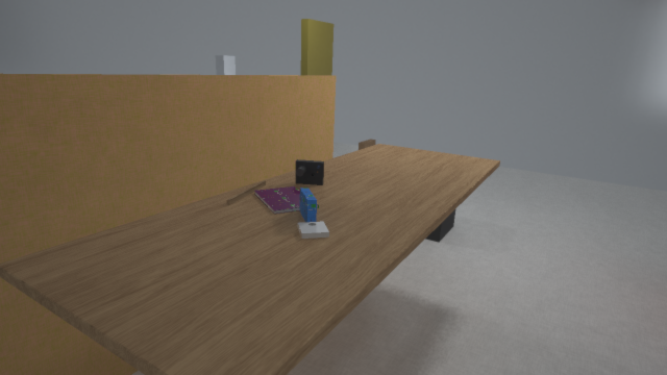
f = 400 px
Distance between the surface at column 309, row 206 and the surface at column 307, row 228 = 2.8 inches
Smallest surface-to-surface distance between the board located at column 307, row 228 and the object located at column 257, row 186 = 11.1 inches
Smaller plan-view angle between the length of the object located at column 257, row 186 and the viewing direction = 17°
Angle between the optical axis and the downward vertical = 73°
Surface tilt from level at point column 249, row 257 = 0°
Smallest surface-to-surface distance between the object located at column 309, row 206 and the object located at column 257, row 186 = 8.9 inches
